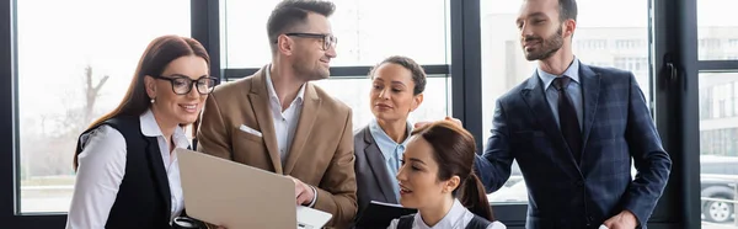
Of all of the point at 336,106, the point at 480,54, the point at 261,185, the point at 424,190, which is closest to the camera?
the point at 261,185

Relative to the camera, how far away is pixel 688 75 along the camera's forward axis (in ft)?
10.9

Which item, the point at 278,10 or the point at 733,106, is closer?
the point at 278,10

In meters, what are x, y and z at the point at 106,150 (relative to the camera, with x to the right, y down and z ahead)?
(-0.71, 0.10, 1.86)

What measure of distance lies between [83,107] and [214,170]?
1960 mm

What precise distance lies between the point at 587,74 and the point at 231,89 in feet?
3.88

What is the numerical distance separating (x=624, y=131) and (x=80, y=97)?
254cm

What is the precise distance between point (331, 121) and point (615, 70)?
962mm

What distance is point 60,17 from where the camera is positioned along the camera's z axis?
3387 mm

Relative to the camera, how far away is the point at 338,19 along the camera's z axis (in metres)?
3.41

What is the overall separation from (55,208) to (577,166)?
8.25 feet

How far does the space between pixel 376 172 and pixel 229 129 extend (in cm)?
54

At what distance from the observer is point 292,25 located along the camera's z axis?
2354mm

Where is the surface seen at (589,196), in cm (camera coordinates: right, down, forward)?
(70, 26, 218)

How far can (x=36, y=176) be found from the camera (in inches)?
133

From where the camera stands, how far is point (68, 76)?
3.38 m

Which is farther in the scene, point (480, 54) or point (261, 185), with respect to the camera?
point (480, 54)

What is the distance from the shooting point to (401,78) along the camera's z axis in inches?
95.7

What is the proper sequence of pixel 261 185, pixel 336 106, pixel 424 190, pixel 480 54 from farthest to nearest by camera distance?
pixel 480 54
pixel 336 106
pixel 424 190
pixel 261 185

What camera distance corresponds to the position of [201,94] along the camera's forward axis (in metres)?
2.05

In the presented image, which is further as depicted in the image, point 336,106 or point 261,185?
point 336,106

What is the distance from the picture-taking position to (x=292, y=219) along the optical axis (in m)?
1.64

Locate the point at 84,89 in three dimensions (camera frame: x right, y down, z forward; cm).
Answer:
(-140, -12, 338)
